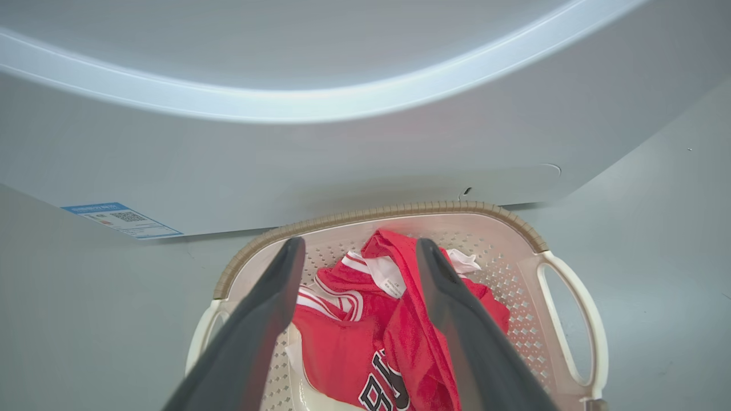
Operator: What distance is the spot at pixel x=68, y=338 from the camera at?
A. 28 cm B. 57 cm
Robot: A
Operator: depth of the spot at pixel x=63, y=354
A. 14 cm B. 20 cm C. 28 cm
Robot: C
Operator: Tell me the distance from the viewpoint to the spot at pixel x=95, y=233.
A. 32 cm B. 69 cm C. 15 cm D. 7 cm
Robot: A
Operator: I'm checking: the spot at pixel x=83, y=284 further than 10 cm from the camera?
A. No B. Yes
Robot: B
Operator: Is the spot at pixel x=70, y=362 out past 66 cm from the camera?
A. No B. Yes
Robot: A
